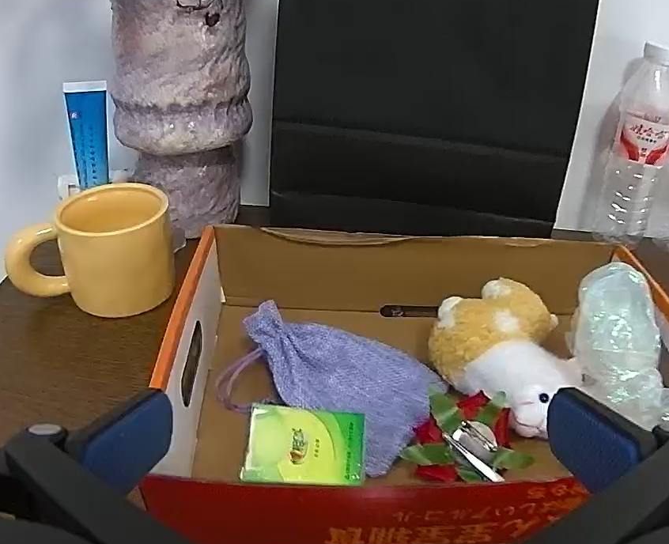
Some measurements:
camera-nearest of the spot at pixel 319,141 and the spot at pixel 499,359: spot at pixel 499,359
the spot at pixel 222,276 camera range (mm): 454
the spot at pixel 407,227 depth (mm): 517
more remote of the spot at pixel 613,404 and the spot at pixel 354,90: spot at pixel 354,90
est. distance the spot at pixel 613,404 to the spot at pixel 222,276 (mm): 296
